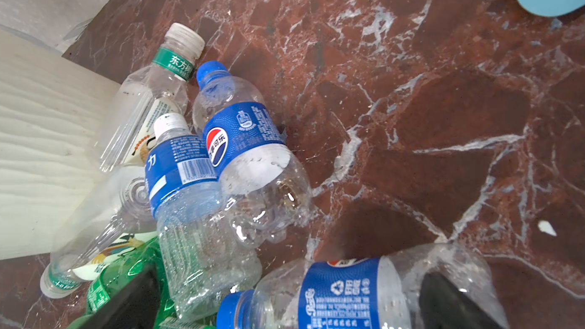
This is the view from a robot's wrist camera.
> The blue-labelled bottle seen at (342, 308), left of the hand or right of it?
right
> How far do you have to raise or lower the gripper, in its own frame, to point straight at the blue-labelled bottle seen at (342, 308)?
down 4.5 cm
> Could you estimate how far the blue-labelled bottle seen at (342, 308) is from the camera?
13.3 cm
